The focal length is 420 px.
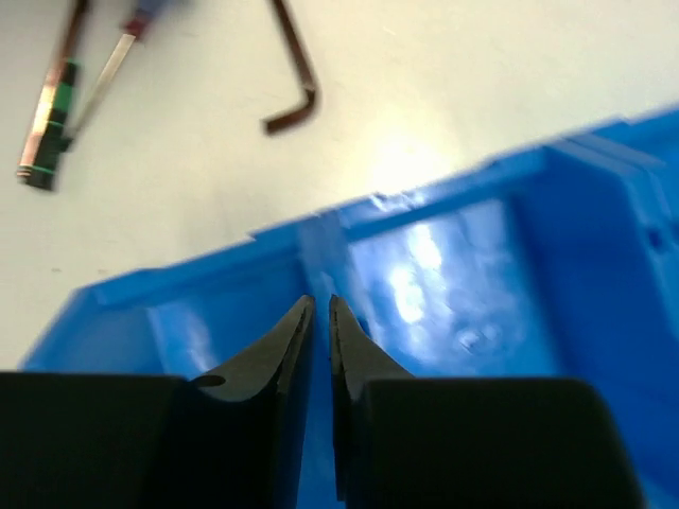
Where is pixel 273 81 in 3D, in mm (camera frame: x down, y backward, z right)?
(-132, -304, -49)

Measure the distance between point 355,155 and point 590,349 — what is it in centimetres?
20.2

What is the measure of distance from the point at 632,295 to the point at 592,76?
177 millimetres

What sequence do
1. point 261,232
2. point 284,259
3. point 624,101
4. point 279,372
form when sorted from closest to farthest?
point 279,372, point 261,232, point 284,259, point 624,101

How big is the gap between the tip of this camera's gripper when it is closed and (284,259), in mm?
130

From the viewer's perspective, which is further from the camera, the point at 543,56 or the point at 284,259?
the point at 543,56

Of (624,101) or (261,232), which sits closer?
(261,232)

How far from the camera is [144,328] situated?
0.288 m

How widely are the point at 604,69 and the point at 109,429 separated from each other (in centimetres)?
36.8

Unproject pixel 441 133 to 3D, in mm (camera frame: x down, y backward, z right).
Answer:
(-92, -299, 74)

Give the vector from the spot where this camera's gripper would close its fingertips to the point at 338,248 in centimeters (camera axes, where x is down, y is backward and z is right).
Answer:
(-2.3, -5.6, 0.6)

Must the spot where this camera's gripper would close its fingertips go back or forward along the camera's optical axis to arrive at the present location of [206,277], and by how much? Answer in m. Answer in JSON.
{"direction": "forward", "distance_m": 0.110}

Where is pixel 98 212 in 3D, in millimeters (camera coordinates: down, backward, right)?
(-36, -305, -179)

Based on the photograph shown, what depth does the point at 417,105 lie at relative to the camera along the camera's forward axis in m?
0.300

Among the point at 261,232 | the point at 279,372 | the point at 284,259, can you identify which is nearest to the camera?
the point at 279,372

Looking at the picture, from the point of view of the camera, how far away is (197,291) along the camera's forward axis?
11.50 inches

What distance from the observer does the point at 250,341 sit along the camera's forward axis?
10.0 cm

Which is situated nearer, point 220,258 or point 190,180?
point 220,258

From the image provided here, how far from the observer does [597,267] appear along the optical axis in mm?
230

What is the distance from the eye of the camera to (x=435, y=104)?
29.9 centimetres

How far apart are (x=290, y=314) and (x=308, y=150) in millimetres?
200

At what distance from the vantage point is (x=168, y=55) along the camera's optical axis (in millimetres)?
307

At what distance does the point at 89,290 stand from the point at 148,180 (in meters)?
0.096

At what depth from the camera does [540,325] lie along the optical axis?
0.956 ft

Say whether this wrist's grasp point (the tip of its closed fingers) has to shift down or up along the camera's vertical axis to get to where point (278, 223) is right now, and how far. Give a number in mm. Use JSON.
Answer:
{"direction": "up", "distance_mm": 44}

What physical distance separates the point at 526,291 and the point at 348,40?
222mm

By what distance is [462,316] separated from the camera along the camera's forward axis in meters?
0.294
